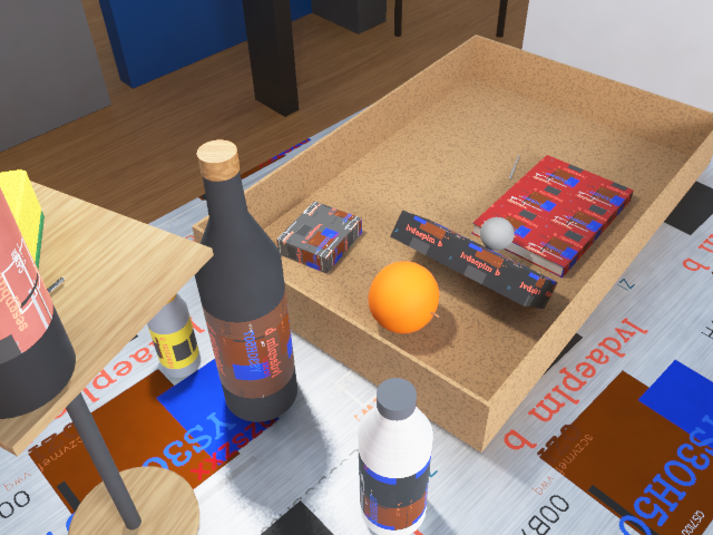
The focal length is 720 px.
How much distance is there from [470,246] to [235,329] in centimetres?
28.9

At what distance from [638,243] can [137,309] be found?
64.7 centimetres

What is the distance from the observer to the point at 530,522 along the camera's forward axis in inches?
25.36

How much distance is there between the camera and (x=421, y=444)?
556 millimetres

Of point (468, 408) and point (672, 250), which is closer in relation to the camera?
point (468, 408)

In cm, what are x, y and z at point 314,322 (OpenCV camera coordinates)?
(-4.4, 5.9, 76.8)

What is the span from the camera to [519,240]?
0.883m

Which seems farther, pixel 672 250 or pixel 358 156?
pixel 358 156

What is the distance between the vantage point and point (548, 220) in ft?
2.984

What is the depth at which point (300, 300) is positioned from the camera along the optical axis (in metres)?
0.761

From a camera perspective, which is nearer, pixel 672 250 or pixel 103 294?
pixel 103 294

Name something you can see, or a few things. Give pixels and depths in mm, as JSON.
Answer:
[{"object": "box", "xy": [474, 261], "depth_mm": 783}, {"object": "bottle", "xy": [394, 460], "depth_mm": 552}, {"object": "ball", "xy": [497, 233], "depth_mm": 836}]

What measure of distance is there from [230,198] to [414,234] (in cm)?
30.9

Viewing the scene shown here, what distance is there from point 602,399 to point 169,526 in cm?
43.8

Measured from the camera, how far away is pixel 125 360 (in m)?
0.787

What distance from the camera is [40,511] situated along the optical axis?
66.2 centimetres

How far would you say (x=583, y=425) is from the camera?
716 mm

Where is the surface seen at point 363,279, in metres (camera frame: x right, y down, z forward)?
(0.009, 0.014, 0.865)
